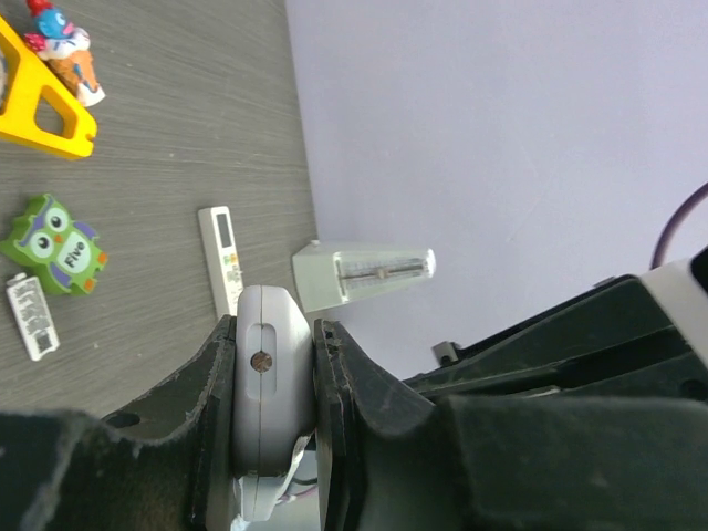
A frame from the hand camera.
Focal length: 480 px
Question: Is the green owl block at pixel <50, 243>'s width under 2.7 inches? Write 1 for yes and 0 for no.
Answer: 1

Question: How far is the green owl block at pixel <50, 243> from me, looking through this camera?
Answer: 13 inches

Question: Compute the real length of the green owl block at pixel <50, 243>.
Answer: 3 inches

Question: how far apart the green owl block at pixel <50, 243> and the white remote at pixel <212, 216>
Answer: 8 inches

